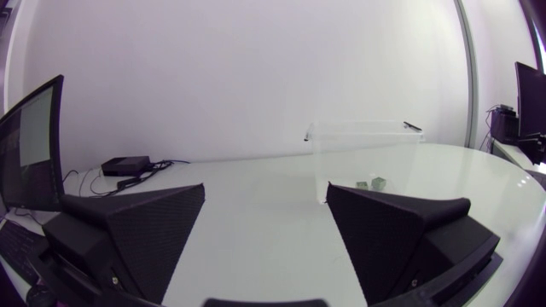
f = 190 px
point (192, 149) range from camera:
79.4 cm
depth of point (320, 57):
71.1 cm
viewer distance to point (223, 91):
73.5 cm
distance from camera to point (297, 170):
65.1 cm
distance from point (320, 57) to point (192, 149):
66.1 cm
distance point (196, 89) to point (261, 135):
32.4 cm
distance from point (142, 45) to point (223, 91):
44.7 cm
distance camera to point (261, 135):
78.8 cm
